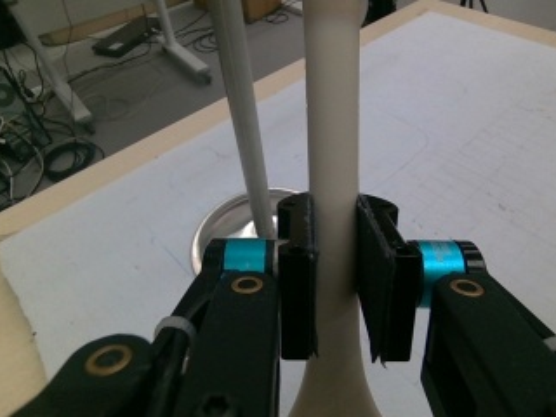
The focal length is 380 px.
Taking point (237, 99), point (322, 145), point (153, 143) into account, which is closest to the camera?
point (322, 145)

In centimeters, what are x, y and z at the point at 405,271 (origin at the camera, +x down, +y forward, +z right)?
(1.3, 7.4, 2.6)

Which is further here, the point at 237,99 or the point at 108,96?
the point at 108,96

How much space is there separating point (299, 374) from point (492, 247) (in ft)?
0.71

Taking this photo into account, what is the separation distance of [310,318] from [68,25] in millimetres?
2060

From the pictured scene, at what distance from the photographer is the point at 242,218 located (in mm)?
394

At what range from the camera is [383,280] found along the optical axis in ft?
0.26

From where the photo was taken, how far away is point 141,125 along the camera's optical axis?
5.484 feet

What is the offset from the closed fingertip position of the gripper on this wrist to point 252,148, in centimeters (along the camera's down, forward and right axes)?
(-5.1, 16.5, -3.4)

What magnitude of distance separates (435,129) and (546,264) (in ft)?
0.70

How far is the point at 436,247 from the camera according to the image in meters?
0.08

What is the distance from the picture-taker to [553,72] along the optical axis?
538 mm

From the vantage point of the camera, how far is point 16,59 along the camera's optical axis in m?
2.20

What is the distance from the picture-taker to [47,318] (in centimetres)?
34.5

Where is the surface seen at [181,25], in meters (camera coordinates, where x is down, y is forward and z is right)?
(-1.125, 2.337, -0.588)

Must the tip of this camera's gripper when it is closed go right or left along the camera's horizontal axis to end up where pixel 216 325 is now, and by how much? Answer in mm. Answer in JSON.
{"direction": "left", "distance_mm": 25}

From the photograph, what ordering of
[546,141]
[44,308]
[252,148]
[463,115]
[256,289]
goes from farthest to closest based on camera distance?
[463,115] → [546,141] → [44,308] → [252,148] → [256,289]

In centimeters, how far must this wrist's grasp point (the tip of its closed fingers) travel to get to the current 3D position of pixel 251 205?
21.9

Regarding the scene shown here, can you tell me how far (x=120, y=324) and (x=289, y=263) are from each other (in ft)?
1.01

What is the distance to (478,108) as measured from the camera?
49.4 centimetres

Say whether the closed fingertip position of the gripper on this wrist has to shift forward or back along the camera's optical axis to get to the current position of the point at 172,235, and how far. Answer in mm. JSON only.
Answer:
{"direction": "forward", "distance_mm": 283}

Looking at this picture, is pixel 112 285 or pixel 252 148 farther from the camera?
pixel 112 285

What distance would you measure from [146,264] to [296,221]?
1.046ft

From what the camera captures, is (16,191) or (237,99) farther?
(16,191)

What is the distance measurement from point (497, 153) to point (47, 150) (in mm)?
1660

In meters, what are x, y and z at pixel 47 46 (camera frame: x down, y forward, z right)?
(-0.956, 2.273, -1.350)

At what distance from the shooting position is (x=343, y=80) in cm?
9.4
